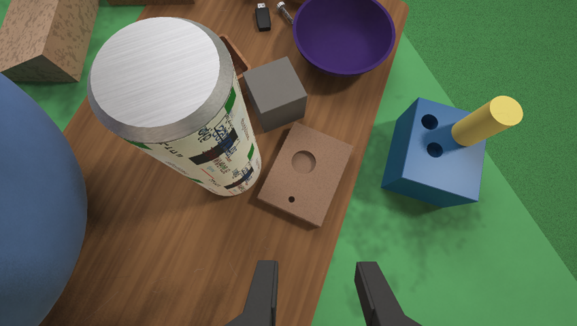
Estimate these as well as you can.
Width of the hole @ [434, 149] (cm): 1.2
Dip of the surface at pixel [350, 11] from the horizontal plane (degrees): 53
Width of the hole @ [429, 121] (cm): 1.2
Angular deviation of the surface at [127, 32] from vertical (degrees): 90
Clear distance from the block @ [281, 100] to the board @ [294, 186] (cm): 0.5
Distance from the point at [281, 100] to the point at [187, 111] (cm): 11.5
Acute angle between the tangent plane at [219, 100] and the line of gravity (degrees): 45
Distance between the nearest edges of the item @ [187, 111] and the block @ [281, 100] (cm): 1.4
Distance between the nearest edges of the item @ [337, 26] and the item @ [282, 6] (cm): 1.4
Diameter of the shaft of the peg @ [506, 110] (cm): 1.9
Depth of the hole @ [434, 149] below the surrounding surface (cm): 0.8
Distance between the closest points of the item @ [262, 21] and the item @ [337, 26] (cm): 3.2
